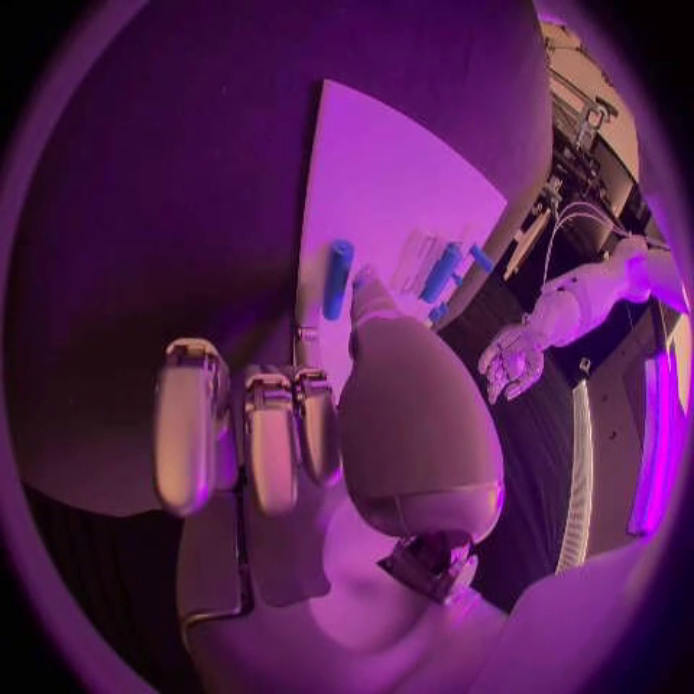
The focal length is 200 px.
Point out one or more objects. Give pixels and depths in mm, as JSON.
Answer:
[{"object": "blue peg", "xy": [336, 279], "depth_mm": 117}]

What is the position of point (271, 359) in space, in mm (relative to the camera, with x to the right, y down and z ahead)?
(-57, 8, 149)

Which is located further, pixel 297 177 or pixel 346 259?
pixel 346 259

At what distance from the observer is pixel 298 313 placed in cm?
13.6

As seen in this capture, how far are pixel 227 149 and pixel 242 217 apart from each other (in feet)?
0.084

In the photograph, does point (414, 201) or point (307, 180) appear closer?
point (307, 180)

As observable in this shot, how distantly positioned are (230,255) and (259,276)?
0.021 meters

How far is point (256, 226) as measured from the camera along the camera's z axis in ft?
0.262

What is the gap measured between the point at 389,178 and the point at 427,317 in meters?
0.267

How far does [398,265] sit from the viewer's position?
17.4 cm

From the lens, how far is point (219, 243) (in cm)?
7.3

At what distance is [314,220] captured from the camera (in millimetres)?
95

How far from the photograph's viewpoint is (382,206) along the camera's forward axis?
11.5 cm

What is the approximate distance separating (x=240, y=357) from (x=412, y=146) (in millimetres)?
162

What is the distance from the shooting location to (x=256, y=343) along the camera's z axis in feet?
0.423

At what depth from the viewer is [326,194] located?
89 millimetres

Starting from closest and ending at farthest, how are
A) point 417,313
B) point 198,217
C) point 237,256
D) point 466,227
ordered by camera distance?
point 198,217, point 237,256, point 466,227, point 417,313

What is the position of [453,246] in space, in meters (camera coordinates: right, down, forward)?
(0.112, -0.081, 0.167)
